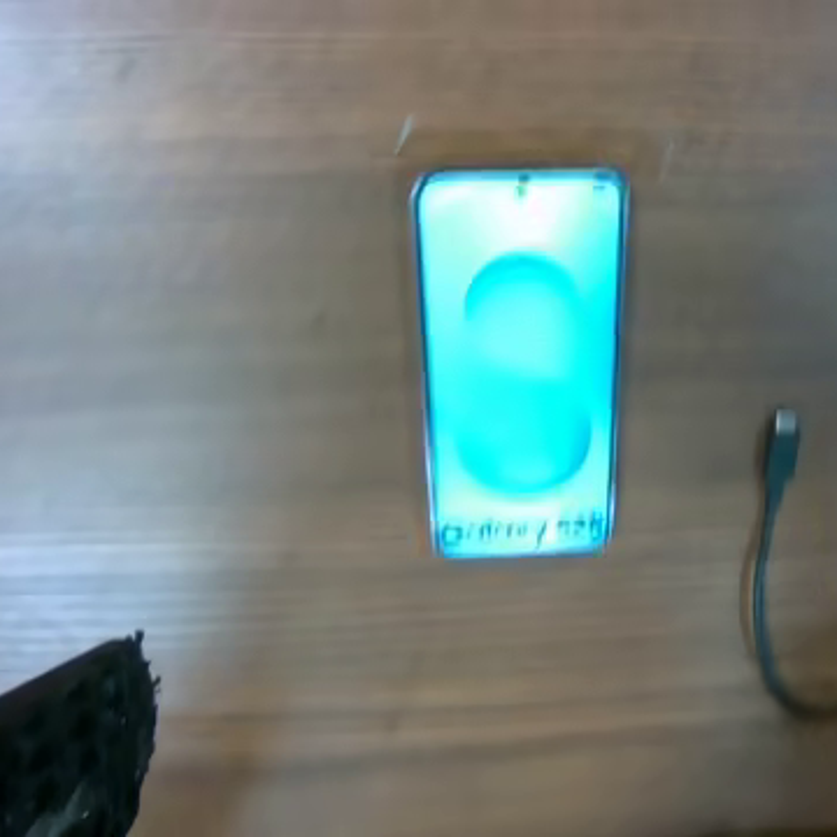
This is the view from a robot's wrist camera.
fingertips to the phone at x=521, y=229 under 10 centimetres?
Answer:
No.
